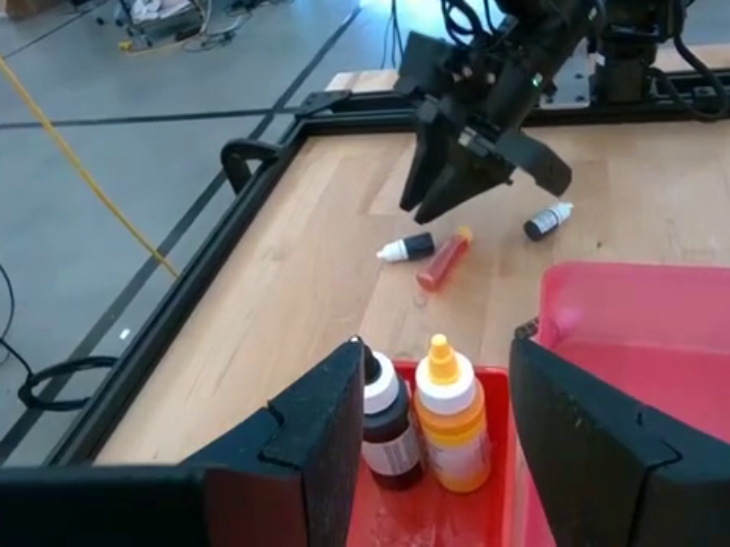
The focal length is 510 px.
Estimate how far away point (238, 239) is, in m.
0.500
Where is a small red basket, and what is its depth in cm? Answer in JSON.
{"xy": [422, 516], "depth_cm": 27.9}
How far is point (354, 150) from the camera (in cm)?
58.8
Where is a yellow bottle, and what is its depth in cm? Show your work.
Location: (450, 390)
Edges: (417, 418), (484, 409)
Size in the image = √((484 - 417)² + (418 - 409)²) = 68 px
Physical size ≈ 3.1 cm
Depth = focal length · physical size / size in the image = 510 · 3.1 / 68 = 23.2 cm
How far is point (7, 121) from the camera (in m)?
3.467
